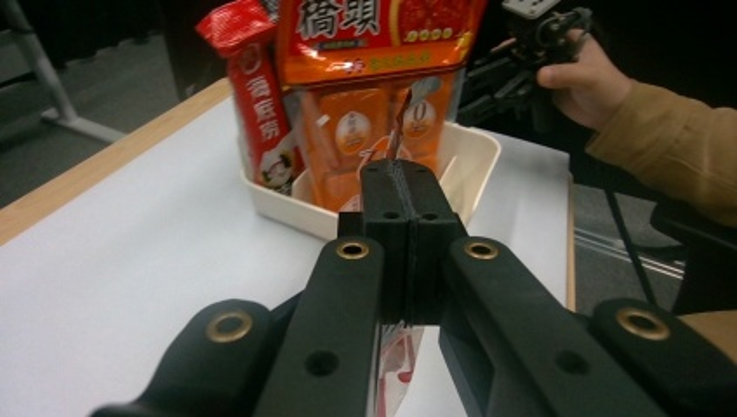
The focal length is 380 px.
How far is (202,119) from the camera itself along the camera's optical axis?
0.534 metres

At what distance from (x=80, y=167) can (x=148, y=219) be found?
0.509 ft

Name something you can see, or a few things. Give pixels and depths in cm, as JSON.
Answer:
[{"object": "red stick packet", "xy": [261, 96], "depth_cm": 32.1}]

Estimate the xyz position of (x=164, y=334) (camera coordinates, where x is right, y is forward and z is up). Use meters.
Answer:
(-0.163, 0.299, -0.100)

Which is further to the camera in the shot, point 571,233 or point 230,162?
point 230,162

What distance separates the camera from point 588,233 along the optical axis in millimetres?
1487

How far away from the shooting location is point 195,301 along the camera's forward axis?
0.322 meters

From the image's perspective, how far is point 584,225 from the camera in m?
1.518

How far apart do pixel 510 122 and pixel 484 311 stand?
1.972 feet

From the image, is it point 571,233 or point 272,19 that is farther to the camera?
point 571,233

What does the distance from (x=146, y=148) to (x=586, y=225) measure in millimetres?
1566

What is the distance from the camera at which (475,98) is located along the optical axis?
16.99 inches

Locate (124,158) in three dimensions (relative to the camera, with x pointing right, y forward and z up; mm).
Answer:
(-306, 470, 63)

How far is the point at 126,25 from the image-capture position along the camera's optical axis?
2127mm

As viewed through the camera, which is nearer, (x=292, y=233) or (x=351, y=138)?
(x=351, y=138)

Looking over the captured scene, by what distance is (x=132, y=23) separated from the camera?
84.78 inches

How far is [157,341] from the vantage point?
295mm

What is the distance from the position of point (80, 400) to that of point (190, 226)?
170 mm
